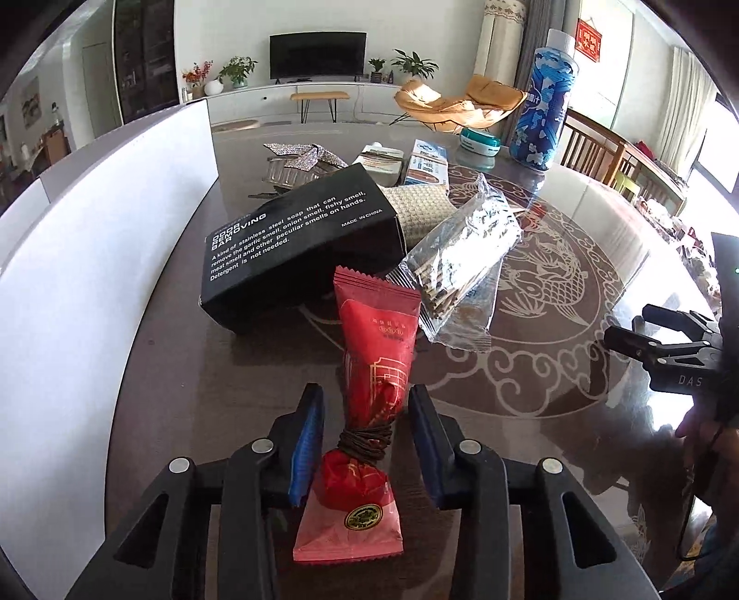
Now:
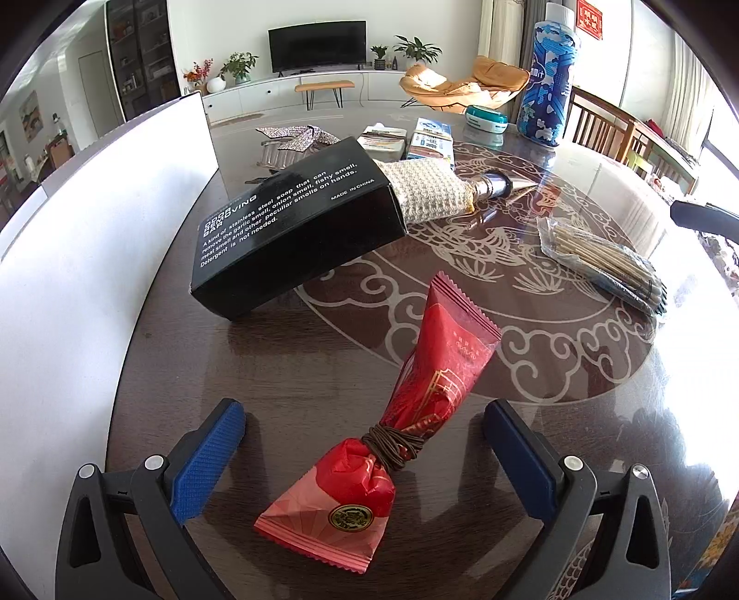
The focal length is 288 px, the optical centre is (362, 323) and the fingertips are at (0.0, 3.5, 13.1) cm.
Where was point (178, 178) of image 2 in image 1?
[182, 187]
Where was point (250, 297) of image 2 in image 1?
[256, 312]
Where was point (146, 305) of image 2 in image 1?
[147, 312]
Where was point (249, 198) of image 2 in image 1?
[258, 215]
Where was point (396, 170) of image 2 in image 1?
[396, 196]
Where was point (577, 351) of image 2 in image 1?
[557, 369]
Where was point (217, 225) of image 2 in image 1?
[226, 239]
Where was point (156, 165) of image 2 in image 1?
[161, 174]
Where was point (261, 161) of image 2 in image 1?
[266, 176]
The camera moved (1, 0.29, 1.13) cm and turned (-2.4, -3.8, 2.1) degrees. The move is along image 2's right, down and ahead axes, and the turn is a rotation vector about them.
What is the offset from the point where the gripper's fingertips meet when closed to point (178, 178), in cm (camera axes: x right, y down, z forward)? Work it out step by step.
In image 1: (182, 187)
Lens distortion: too large to triangulate
Estimated depth: about 19.4 cm
Right of the camera: about -16.3 cm
Down from the camera: about -12.9 cm
Offset = (right, down, depth) - fingertips = (-16.3, -12.9, 19.4) - (0.0, 3.5, 13.1) = (-16.3, -16.4, 6.3) cm
Between the fingers? no
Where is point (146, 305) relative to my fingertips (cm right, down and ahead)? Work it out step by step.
In image 1: (147, 312)
Lens distortion: too large to triangulate
Estimated depth: about 15.8 cm
Right of the camera: about -15.0 cm
Down from the camera: about -1.3 cm
Offset = (right, down, depth) - fingertips = (-15.0, -1.3, 15.8) - (0.0, 3.5, 13.1) = (-15.0, -4.8, 2.7) cm
Between the fingers? no
